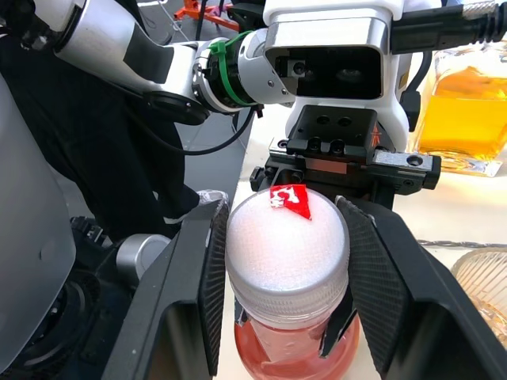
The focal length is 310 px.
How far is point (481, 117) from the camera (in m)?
0.291
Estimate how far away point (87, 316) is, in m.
0.346
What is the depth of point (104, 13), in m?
0.241
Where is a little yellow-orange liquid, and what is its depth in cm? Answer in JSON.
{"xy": [465, 118], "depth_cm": 29.7}
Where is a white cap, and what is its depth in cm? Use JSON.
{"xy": [287, 259], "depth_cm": 8.5}
